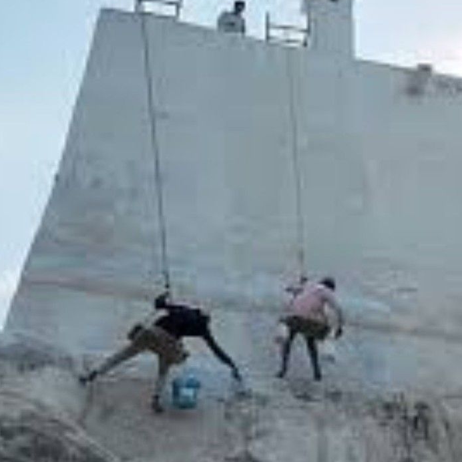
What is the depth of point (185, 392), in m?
8.953
